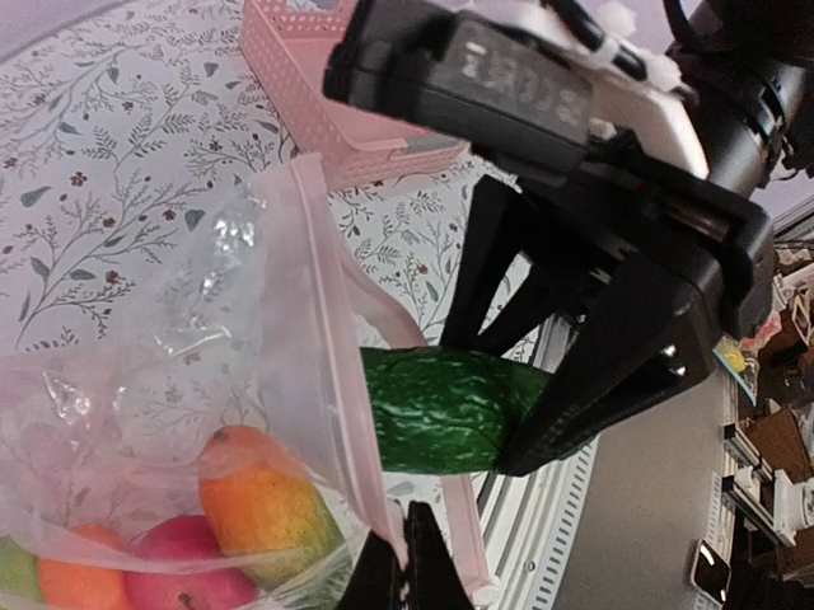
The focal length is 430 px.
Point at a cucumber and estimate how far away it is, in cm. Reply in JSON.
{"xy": [448, 406], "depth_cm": 11.8}
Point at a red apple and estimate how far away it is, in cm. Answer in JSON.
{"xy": [191, 594], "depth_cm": 18.3}
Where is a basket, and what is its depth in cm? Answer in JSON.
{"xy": [422, 151], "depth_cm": 43.7}
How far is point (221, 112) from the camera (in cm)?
41.5
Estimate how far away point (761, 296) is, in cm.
9.3
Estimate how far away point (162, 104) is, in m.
0.38
